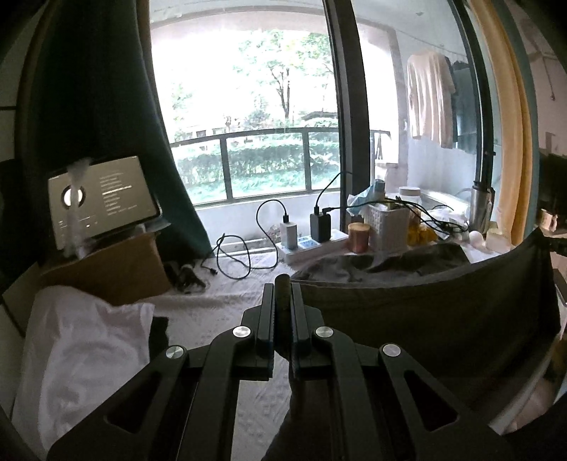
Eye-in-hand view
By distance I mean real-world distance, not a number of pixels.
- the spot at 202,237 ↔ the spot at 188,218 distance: 62 mm.
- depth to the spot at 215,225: 1896 mm.
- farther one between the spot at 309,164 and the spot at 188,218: The spot at 309,164.
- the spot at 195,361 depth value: 63 mm.
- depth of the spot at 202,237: 518 mm.
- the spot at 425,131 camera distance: 1248 mm.
